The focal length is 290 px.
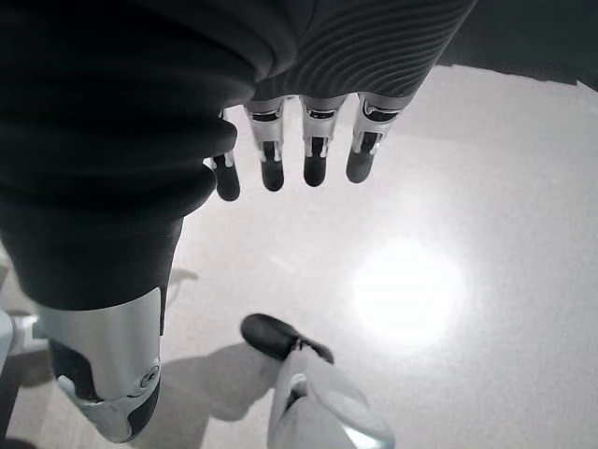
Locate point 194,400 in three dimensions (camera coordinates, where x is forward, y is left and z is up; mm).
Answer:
(543, 188, -325)

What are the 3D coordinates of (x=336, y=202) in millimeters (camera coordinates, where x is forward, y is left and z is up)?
(591, -84, 48)

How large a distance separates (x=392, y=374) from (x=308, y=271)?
0.782 feet

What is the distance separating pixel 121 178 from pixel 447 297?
1.989 feet

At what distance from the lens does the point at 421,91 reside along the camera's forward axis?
0.618 m

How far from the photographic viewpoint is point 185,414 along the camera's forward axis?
0.539m

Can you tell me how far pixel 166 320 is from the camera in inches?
22.48

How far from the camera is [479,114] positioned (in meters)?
0.601

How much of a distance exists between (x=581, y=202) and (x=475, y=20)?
446 millimetres

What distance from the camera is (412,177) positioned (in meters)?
0.588

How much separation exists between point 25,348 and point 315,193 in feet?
1.824

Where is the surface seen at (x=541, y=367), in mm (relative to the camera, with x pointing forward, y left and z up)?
(511, -433, -248)

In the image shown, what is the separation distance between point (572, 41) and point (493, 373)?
712 millimetres

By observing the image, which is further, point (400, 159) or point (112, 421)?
point (400, 159)

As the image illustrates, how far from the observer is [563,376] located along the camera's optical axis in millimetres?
506

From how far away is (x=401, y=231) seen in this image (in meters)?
0.572

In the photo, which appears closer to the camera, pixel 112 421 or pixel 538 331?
pixel 112 421

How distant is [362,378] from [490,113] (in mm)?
586

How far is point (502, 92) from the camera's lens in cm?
60.7

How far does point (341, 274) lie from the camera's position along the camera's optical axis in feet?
1.856
